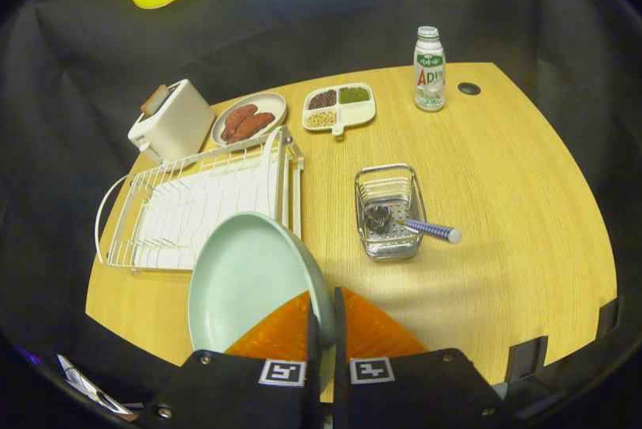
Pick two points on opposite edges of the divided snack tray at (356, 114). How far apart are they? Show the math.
Actual size: about 15.9 cm
Edge pixels: (302, 117), (375, 103)
Apparent size = sqrt((375 - 302)^2 + (117 - 103)^2) = 74 px
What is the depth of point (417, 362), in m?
0.063
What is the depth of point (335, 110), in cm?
52.2
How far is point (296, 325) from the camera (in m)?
0.100
